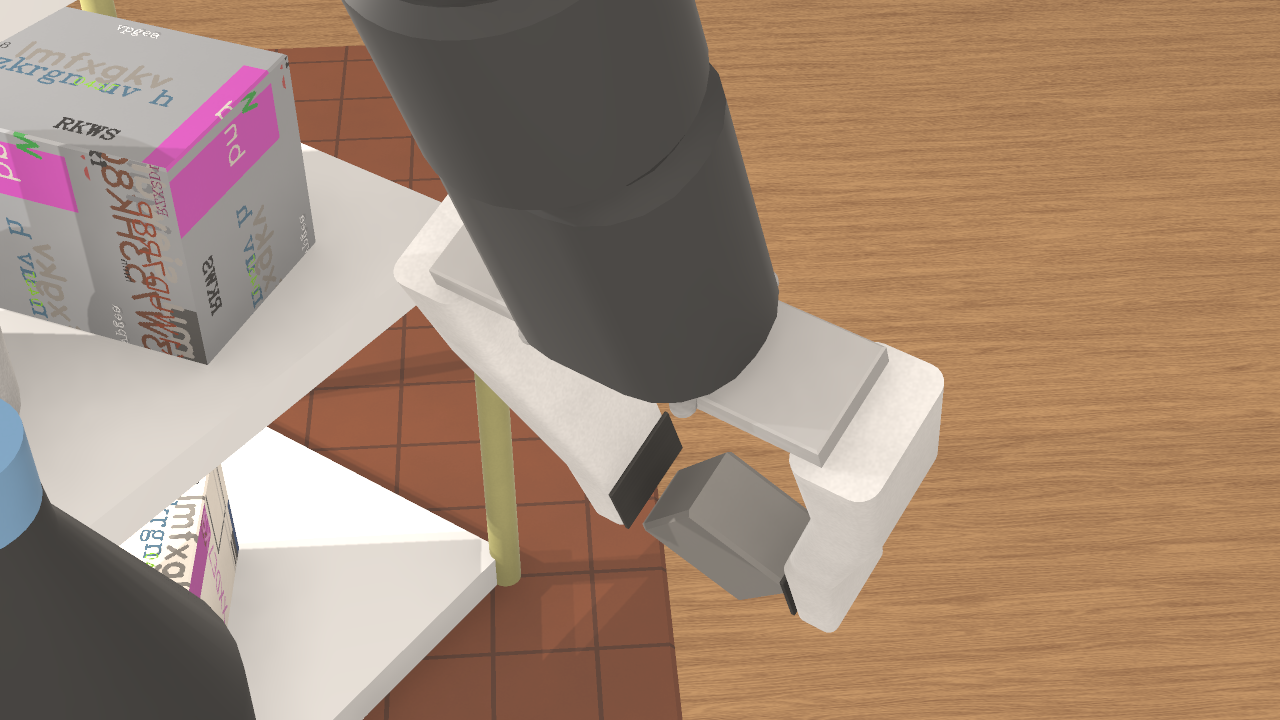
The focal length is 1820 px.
<question>In three-dimensional space, how far apart are the spot at (1223, 607) and the spot at (17, 468)?</question>
<answer>~1769 millimetres.</answer>
<question>The spot at (454, 552) is it farther from camera than the block located at (729, 524)? (yes/no)</question>
<answer>Yes.</answer>
<question>Between the spot at (533, 439) and the spot at (1003, 444), which is nearer the lens?</question>
<answer>The spot at (533, 439).</answer>
<question>Checking: how far is the spot at (1223, 607) from my camera right now?</question>
<answer>~1924 millimetres.</answer>
<question>Checking: how far is the spot at (17, 468) from my camera right now?</question>
<answer>~331 millimetres.</answer>
<question>Does the spot at (187, 121) or the spot at (650, 480) sit farther from the camera?</question>
<answer>The spot at (187, 121).</answer>
